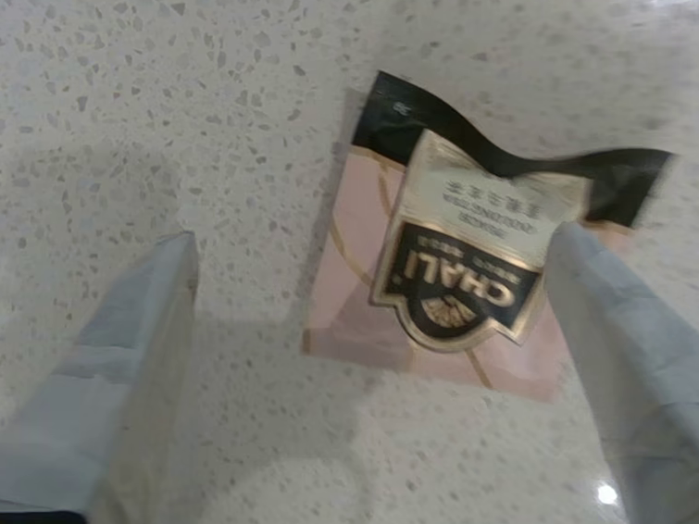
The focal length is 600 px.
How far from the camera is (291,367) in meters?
0.221

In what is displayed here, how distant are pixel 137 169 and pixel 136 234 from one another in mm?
23

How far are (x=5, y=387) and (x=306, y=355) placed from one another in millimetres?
121

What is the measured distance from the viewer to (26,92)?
0.196m

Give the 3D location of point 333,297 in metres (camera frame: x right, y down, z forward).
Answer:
(-0.006, 0.013, 0.212)

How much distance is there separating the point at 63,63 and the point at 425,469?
0.192 m

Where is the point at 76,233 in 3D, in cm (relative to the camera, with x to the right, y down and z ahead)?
(-9.7, -1.0, 20.9)

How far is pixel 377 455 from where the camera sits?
0.229 metres

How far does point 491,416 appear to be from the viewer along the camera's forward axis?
222 millimetres

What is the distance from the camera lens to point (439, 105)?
0.189 metres

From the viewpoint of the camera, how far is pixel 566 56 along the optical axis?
18.7 cm

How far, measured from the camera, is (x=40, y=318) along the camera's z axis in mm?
219

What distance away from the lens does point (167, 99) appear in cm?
19.5

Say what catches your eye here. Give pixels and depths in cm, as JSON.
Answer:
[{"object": "sachet", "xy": [456, 256], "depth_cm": 20.4}]

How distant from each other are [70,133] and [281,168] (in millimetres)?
72
